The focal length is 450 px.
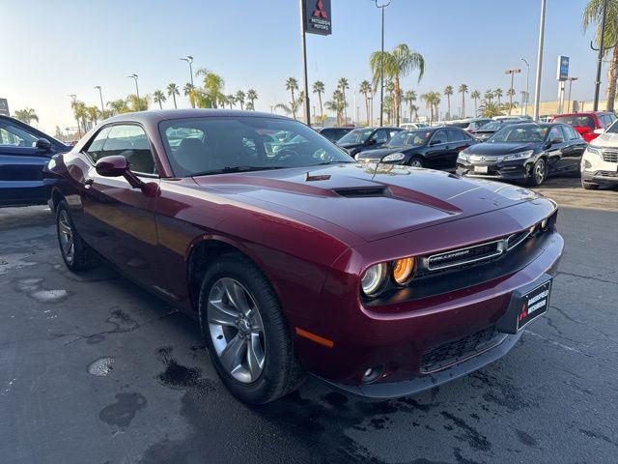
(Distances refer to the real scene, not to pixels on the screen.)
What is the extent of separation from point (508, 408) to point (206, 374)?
1.62 metres

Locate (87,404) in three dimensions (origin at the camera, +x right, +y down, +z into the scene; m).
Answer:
(-1.15, 0.90, 2.34)

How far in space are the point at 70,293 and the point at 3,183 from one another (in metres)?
3.54

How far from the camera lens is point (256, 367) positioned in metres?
2.18

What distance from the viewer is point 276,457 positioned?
6.31ft

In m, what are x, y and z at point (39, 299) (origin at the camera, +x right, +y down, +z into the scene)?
(-2.32, 0.58, 3.86)

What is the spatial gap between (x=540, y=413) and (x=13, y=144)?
7423 millimetres

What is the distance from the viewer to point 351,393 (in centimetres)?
181

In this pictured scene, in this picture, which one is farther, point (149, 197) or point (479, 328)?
point (149, 197)

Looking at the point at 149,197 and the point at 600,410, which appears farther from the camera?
the point at 149,197

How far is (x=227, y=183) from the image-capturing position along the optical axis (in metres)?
2.57

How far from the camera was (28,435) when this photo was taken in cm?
211

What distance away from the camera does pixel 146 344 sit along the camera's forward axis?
9.78ft

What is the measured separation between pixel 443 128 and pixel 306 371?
430 inches

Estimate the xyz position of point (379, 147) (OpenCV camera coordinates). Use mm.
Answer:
(1966, -2340, 12453)

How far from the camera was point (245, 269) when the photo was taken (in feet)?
6.69

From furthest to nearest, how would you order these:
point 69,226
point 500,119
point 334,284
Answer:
1. point 500,119
2. point 69,226
3. point 334,284

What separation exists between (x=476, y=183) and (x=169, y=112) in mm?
2153

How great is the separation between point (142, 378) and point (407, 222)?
1.77m

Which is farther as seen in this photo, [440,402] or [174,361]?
[174,361]

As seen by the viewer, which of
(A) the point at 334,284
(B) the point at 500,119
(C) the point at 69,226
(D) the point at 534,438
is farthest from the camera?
(B) the point at 500,119

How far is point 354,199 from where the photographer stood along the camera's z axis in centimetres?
215

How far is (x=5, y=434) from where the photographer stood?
2.11m
